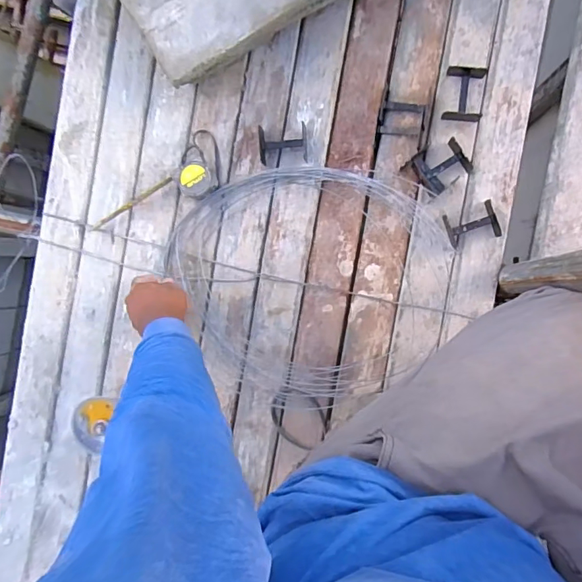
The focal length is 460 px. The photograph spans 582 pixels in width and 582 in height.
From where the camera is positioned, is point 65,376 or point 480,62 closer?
point 480,62

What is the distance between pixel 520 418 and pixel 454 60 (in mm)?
609

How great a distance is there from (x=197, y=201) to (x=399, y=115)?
379 mm

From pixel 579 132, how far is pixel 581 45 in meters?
0.150

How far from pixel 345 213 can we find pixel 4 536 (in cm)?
85.2

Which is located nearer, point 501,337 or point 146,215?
point 501,337

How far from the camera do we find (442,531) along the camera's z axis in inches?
14.29

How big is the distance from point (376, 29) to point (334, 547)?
772 mm

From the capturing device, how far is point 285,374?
2.625 ft

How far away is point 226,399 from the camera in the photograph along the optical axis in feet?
2.686

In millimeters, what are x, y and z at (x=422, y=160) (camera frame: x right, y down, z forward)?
(220, -218, 743)

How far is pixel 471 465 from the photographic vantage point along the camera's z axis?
408mm

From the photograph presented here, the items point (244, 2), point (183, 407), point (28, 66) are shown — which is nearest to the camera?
point (183, 407)

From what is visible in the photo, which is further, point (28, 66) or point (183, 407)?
point (28, 66)

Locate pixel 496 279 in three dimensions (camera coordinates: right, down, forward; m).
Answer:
(0.346, -0.019, 0.745)

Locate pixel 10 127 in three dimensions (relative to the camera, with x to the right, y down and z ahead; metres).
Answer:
(-0.768, -0.451, 1.311)

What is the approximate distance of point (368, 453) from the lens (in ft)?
1.451

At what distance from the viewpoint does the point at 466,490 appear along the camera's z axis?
41.7 centimetres

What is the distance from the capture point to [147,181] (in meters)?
0.825

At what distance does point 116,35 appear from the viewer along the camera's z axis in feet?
2.707

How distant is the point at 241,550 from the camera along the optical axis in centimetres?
23.7

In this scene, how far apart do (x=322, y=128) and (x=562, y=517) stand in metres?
0.641

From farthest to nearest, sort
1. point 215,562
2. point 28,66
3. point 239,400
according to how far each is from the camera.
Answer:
point 28,66, point 239,400, point 215,562
